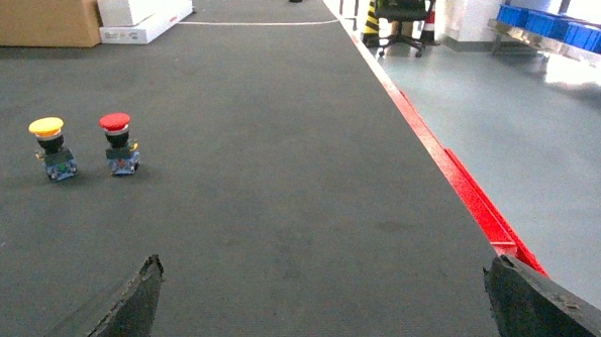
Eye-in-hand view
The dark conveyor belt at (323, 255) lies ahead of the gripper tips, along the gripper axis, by 25 cm.
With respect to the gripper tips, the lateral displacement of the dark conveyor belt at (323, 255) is 3 cm to the right.
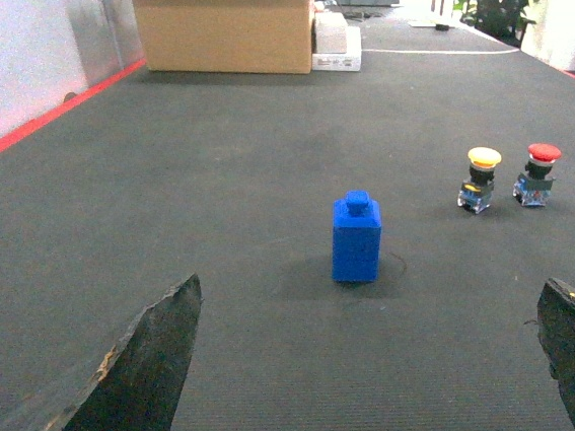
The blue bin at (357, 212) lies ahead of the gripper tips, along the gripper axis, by 26 cm.
